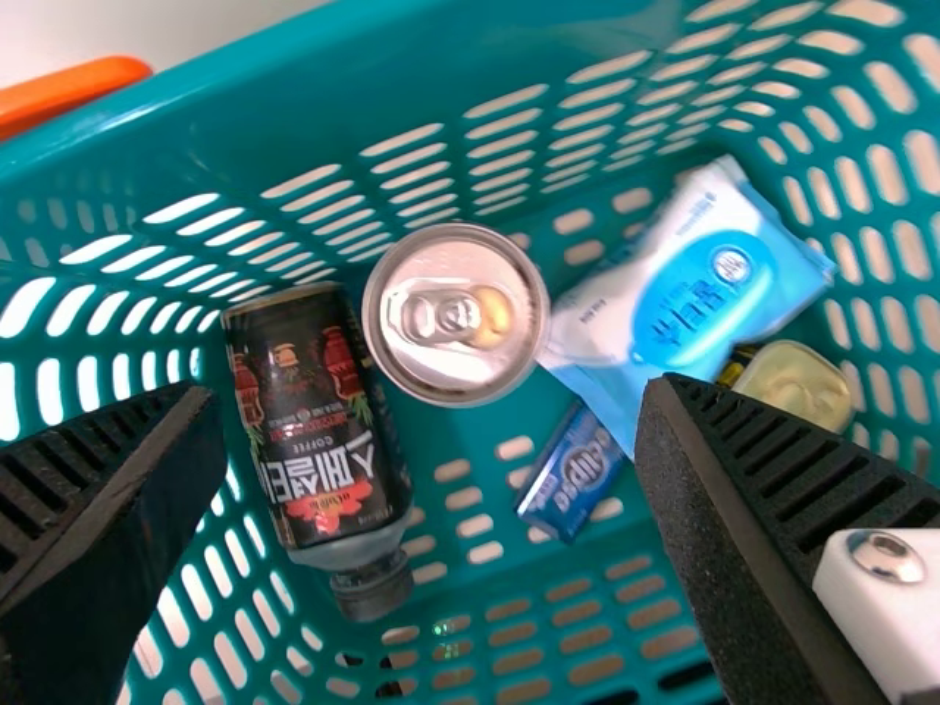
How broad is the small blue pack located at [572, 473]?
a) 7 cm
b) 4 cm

b) 4 cm

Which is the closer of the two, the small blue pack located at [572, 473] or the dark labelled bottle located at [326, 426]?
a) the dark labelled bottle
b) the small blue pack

a) the dark labelled bottle

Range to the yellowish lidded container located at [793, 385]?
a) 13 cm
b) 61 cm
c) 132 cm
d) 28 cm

d) 28 cm

